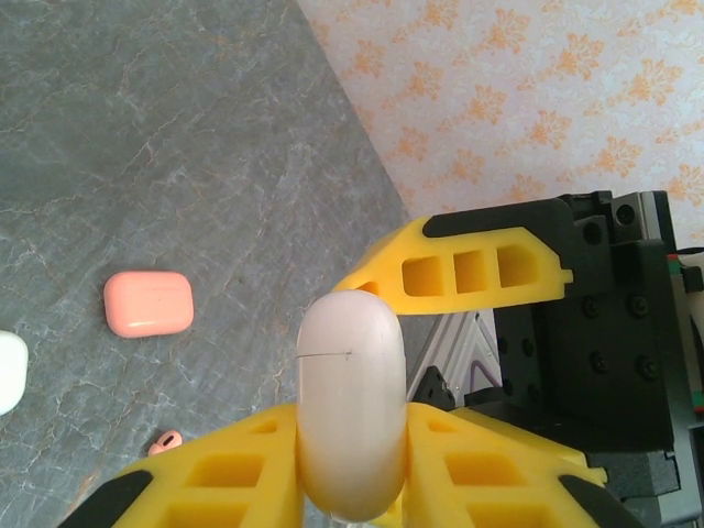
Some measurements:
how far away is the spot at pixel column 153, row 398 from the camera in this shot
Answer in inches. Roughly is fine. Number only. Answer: 11
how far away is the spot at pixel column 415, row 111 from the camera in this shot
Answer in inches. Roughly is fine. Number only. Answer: 26
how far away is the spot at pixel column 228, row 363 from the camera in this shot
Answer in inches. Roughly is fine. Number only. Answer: 14
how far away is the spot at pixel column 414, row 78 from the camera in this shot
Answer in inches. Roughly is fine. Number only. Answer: 25
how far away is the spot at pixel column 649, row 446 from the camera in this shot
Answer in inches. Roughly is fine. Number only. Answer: 4
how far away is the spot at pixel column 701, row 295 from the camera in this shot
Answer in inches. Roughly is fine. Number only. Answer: 5
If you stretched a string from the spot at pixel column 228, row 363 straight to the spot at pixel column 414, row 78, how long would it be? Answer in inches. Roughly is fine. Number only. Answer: 19
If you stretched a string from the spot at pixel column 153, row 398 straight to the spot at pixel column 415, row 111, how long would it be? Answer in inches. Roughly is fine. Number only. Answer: 21
